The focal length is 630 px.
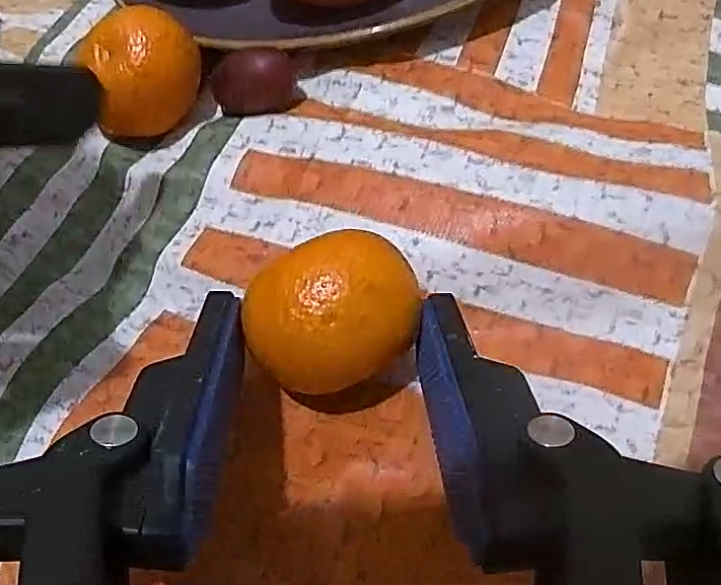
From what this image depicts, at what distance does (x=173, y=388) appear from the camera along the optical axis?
9.2 centimetres

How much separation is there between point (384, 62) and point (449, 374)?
105 millimetres

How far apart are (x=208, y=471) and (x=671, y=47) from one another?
0.575ft

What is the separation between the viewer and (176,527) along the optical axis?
7.2 cm

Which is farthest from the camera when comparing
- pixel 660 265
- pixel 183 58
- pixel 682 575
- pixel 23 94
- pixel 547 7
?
pixel 547 7

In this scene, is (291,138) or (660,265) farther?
(291,138)

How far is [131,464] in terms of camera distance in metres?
0.08

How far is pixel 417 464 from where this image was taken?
12.2cm

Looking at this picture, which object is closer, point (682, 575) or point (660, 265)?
point (682, 575)

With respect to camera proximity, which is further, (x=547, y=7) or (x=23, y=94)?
(x=547, y=7)

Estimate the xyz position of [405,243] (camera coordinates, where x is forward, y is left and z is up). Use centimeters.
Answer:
(14.0, -1.0, 1.1)

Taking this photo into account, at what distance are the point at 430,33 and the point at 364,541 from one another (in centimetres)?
13.8

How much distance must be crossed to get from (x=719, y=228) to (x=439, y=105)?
0.08 m

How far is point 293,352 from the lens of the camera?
0.11 meters

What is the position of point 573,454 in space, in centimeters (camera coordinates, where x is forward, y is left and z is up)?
(7.9, -2.8, -2.3)

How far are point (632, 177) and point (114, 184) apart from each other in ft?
0.45

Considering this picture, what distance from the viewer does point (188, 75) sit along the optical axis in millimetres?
157

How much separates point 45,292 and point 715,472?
0.15 metres

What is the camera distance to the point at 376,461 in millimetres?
123

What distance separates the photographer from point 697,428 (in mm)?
121

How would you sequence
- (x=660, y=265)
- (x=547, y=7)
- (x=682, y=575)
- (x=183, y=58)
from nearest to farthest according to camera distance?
(x=682, y=575), (x=660, y=265), (x=183, y=58), (x=547, y=7)

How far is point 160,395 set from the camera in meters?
0.09

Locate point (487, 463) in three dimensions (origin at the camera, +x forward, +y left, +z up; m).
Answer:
(0.081, -0.017, -0.023)
